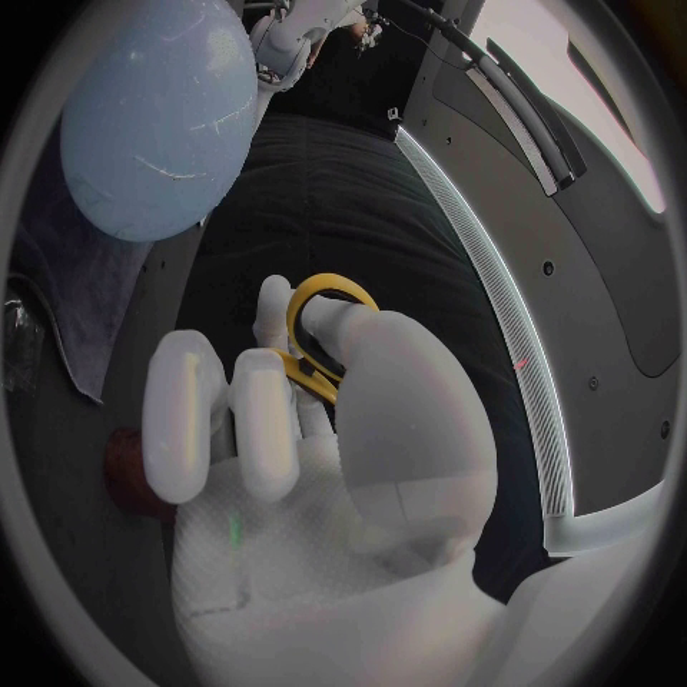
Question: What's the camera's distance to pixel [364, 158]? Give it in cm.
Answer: 158.7 cm

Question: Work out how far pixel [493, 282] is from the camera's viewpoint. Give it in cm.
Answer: 119.6 cm

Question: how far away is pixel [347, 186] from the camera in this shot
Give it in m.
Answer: 1.219 m

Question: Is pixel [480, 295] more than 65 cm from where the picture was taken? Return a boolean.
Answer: true

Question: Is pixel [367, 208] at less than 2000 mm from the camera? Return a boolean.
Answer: true

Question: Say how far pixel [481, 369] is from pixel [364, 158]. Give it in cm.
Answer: 182.4 cm

